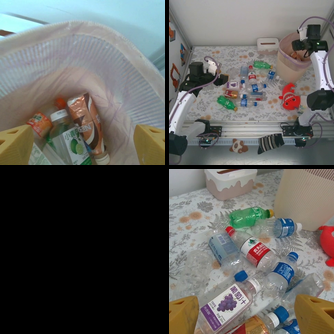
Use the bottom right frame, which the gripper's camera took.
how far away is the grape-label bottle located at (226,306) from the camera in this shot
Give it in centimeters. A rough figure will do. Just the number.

28

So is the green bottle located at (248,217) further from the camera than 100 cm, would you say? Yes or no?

No.

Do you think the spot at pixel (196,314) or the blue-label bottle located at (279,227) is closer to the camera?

spot at pixel (196,314)

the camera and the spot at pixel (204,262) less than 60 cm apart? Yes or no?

Yes.

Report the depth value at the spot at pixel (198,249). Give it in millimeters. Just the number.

390

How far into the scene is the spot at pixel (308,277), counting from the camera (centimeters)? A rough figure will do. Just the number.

36

